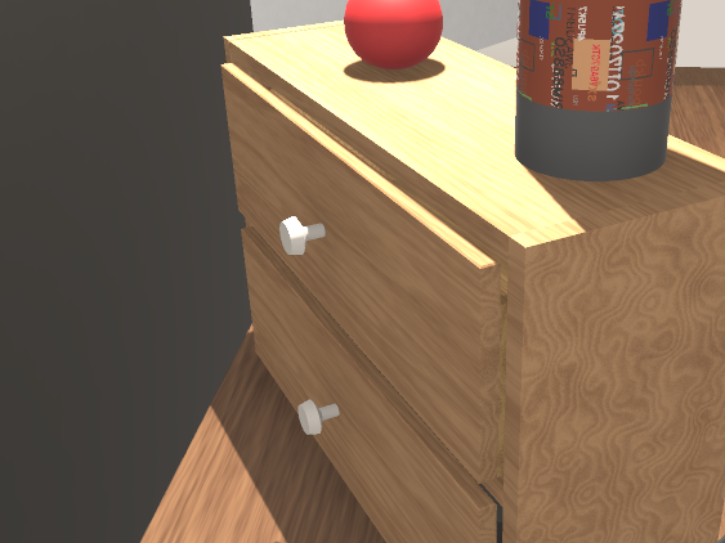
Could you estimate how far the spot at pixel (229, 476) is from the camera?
Roughly 83 cm from the viewpoint.
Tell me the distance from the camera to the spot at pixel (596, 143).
Depth: 51 cm.
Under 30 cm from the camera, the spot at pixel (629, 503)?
no
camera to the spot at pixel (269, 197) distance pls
I'd say 79 cm.
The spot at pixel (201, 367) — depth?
Approximately 161 cm.
